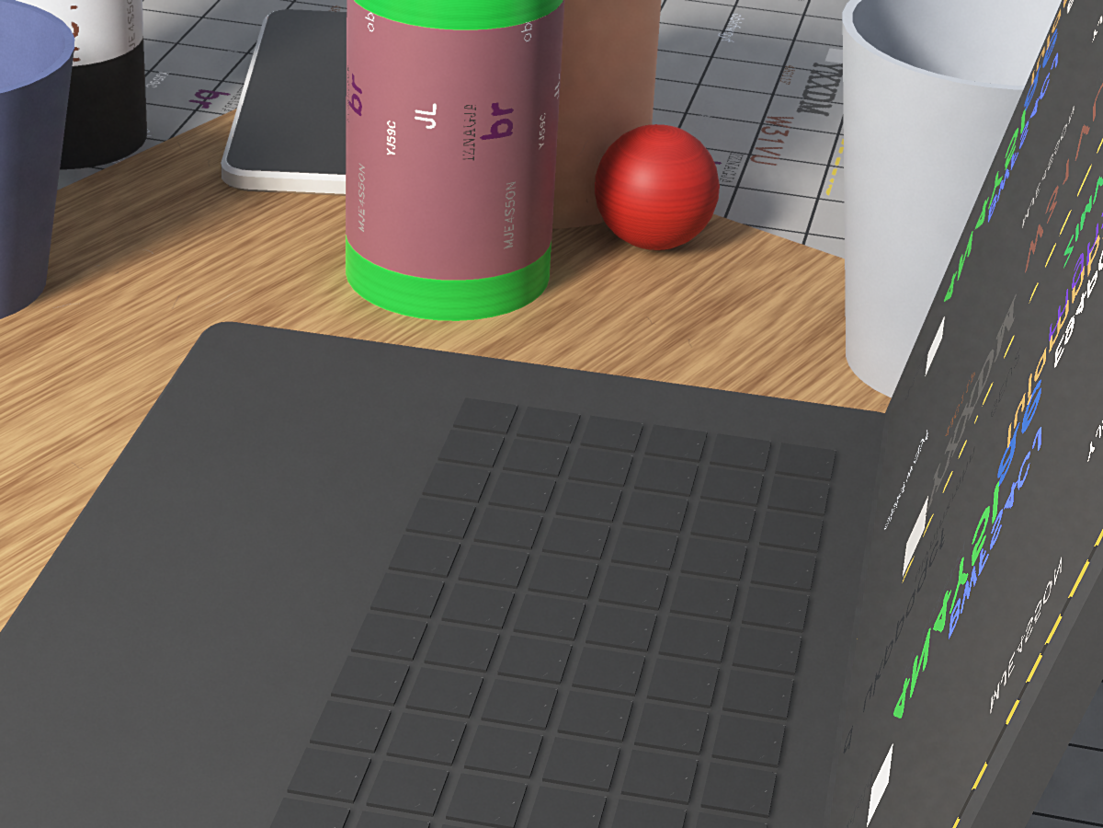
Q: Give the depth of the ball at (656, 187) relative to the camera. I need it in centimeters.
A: 81.8
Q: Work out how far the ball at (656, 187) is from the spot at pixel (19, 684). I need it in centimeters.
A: 30.9
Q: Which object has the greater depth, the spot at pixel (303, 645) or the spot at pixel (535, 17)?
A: spot at pixel (535, 17)
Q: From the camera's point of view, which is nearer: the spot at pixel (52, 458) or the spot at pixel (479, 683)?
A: spot at pixel (479, 683)
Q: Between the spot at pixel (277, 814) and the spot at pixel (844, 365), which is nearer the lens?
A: spot at pixel (277, 814)
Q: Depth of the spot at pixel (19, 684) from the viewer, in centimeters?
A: 59.9
